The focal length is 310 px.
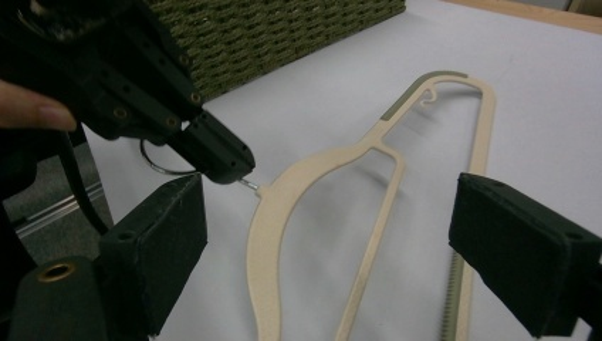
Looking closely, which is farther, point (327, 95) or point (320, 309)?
point (327, 95)

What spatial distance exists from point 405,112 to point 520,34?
0.202 meters

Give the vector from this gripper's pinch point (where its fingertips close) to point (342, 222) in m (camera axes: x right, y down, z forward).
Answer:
(0.020, 0.029, 0.098)

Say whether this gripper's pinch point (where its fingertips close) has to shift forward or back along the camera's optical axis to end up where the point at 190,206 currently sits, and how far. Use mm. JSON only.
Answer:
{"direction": "back", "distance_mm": 25}

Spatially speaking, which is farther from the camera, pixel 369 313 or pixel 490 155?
pixel 490 155

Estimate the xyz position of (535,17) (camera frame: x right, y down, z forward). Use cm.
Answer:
(31.5, -20.4, 40.9)

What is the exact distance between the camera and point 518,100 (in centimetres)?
27.2

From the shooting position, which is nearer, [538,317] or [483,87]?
[538,317]

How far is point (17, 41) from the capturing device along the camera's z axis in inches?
4.48

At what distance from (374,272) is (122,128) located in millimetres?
153

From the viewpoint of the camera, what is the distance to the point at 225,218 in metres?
0.228

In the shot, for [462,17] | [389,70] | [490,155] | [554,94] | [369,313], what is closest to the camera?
[369,313]

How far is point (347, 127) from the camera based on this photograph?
0.917ft

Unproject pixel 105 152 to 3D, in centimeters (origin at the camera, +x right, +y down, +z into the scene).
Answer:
(-19.6, -1.8, 30.9)

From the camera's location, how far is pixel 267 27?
1.105 ft

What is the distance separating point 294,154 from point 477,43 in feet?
0.852

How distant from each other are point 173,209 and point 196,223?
15 mm

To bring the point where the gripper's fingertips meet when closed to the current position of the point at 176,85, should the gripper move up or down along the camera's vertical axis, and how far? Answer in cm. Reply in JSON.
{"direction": "up", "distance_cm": 4.8}

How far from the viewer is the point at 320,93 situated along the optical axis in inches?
12.78

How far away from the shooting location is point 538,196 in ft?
0.666

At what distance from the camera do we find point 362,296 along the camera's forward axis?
175 mm

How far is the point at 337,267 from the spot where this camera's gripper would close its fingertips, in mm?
94

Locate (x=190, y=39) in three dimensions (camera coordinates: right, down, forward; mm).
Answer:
(-107, -129, 302)

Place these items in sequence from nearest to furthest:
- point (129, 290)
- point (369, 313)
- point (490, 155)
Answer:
point (129, 290) → point (369, 313) → point (490, 155)

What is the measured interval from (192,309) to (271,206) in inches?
3.20

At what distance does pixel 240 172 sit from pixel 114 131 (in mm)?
60

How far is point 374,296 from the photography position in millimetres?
174
